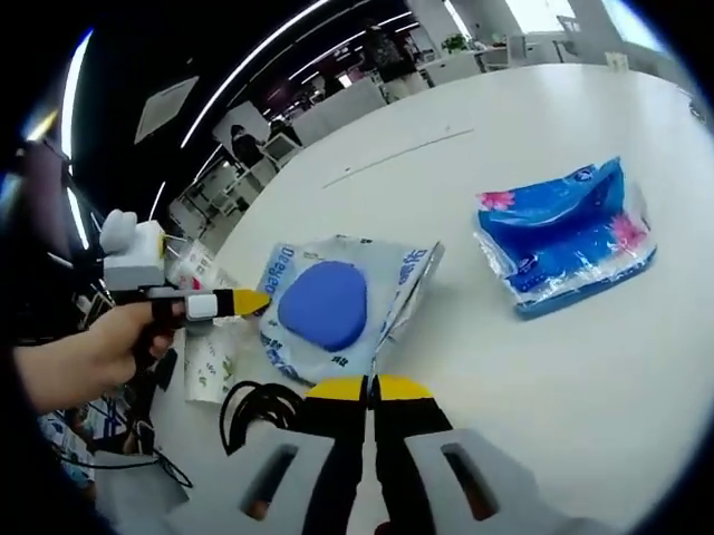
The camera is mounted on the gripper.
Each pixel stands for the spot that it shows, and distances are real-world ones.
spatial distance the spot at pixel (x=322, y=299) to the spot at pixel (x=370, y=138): 46.0 cm
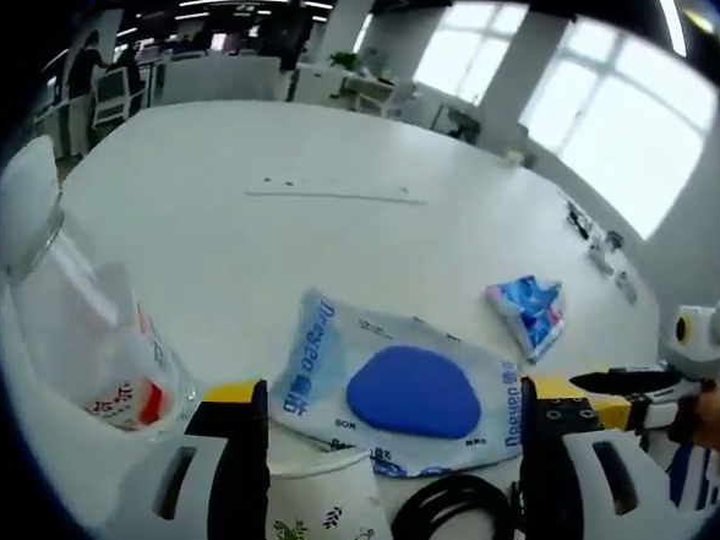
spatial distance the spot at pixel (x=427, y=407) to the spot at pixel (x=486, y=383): 7.0 cm
